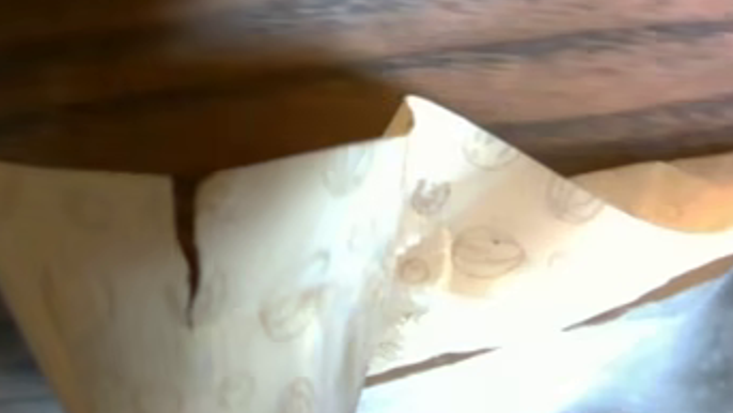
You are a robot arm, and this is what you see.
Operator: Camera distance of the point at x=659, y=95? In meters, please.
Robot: ~0.080 m.
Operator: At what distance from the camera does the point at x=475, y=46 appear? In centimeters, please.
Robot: ~7.0 cm.
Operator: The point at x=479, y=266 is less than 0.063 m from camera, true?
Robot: Nope.
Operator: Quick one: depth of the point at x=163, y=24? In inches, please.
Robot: ~2.3 in.
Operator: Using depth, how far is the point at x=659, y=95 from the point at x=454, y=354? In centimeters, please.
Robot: ~3.8 cm.
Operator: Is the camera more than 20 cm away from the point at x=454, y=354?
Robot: Nope.
